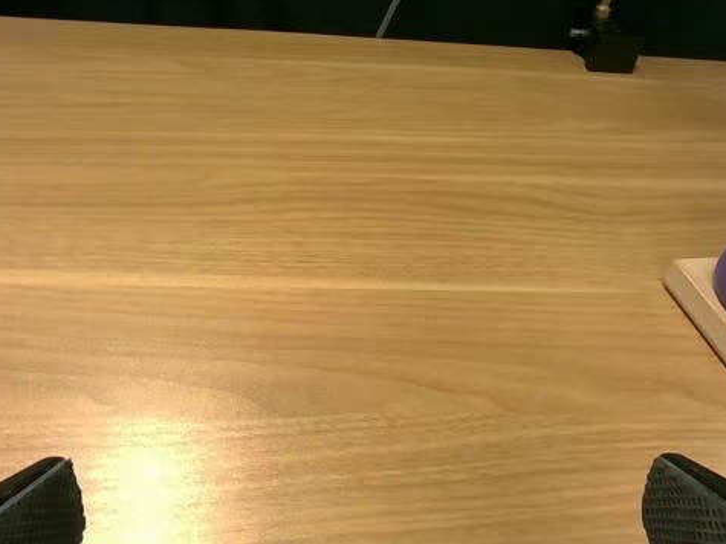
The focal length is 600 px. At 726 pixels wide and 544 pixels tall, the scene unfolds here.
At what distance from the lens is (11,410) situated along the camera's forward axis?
240mm

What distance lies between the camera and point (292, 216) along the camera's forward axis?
1.170 feet

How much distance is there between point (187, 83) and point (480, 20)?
0.983ft

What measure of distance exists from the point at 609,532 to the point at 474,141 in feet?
0.97

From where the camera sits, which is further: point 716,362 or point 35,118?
point 35,118

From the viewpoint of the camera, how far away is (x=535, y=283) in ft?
1.08

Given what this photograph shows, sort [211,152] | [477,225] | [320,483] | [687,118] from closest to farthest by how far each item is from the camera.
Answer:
[320,483]
[477,225]
[211,152]
[687,118]

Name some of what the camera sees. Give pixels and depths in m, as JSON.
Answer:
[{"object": "light brown worktop", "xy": [323, 352], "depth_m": 0.278}]

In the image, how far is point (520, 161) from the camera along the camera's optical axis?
1.404ft

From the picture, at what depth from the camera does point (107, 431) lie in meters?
0.24

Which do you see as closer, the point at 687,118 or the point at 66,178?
the point at 66,178

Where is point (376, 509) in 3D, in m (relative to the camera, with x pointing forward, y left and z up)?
(0.222, -0.005, -0.089)

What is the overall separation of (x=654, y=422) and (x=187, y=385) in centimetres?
20.6

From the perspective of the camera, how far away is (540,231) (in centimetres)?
36.5

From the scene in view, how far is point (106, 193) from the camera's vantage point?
1.175ft

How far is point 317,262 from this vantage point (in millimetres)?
327

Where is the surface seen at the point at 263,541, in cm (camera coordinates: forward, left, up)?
(20.9, 3.5, -9.6)

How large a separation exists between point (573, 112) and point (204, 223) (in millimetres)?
324
